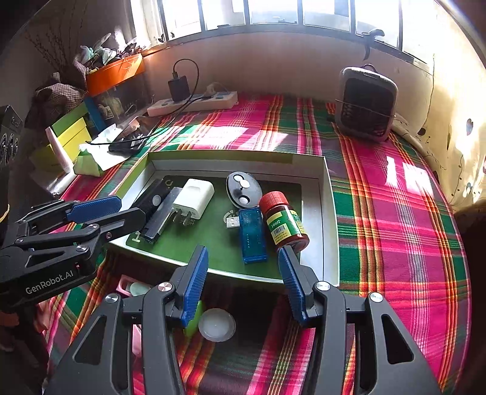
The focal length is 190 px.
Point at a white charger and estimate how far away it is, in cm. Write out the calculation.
Position in the image: (194, 197)
Edge pixels: (183, 216), (203, 180)
Apparent span = √((203 − 183)² + (216 − 180)²) = 41 px
True span ≈ 4.5 cm
Depth = focal length × true span / apparent span = 190 × 4.5 / 41 = 20.9 cm
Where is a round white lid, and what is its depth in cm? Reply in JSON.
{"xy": [217, 325], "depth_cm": 11.6}
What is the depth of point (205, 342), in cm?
11.9
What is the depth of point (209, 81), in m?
0.482
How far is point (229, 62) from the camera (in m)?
0.423
